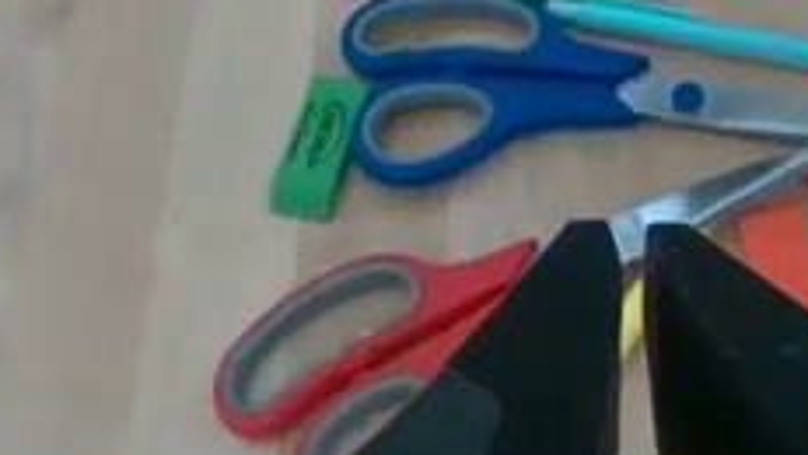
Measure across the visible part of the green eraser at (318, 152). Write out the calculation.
Actual span ~ 5.1 cm
Opposite edges: (293, 217), (349, 73)
Apparent span = sqrt((349 - 293)**2 + (217 - 73)**2) = 155 px
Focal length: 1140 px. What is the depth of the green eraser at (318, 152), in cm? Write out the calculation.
Distance = focal length * actual span / apparent span = 1140 * 5.1 / 155 = 37.5 cm
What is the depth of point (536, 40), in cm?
37.3
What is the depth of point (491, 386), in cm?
7.2
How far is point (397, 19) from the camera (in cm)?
39.0
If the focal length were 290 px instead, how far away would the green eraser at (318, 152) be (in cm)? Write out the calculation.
Distance = focal length * actual span / apparent span = 290 * 5.1 / 155 = 9.5 cm
